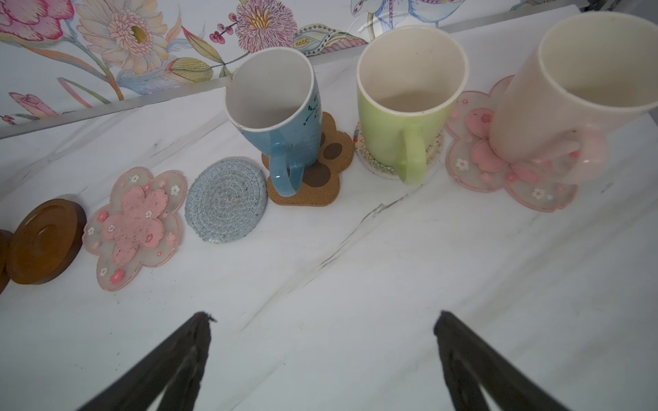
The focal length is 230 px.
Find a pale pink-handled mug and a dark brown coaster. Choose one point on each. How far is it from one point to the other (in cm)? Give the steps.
Pale pink-handled mug: at (583, 86), depth ≈ 19.9 cm
Dark brown coaster: at (320, 182), depth ≈ 27.4 cm
Gap in the image plane ≈ 24.0 cm
Depth gap = 27.4 − 19.9 = 7.5 cm
Straight-line distance = √(gap in the image plane² + depth gap²) = √(24.0² + 7.5²) = 25.1 cm
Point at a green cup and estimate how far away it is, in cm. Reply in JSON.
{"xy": [412, 69], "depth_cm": 21.2}
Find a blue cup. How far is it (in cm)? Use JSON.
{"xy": [272, 95], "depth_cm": 23.1}
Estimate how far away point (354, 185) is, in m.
0.271
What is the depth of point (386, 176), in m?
0.263
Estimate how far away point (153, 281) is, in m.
0.278
